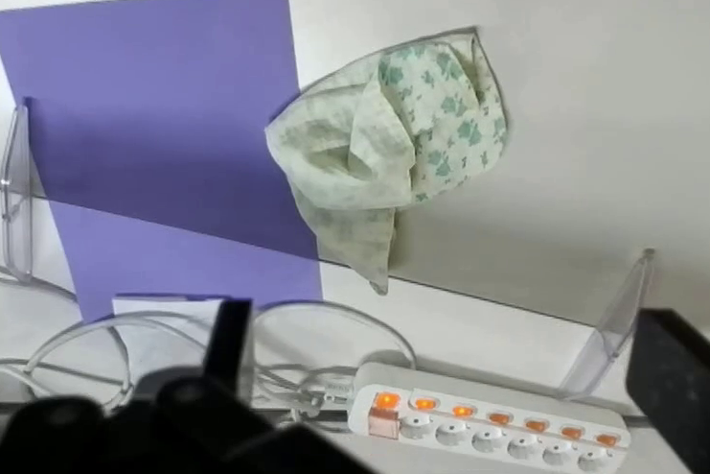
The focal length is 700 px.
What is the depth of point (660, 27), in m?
0.584
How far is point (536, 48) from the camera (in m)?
0.597
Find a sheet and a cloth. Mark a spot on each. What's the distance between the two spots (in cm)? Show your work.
Sheet: pixel (157, 83), depth: about 62.7 cm
Cloth: pixel (392, 142), depth: about 59.4 cm
Gap in the image plane: about 21.4 cm
Depth gap = 62.7 - 59.4 = 3.3 cm
Distance = sqrt(gap in the image plane^2 + depth gap^2) = sqrt(21.4^2 + 3.3^2) = 21.7 cm
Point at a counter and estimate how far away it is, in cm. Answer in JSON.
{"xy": [675, 74], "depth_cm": 60.5}
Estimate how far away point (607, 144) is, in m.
0.641
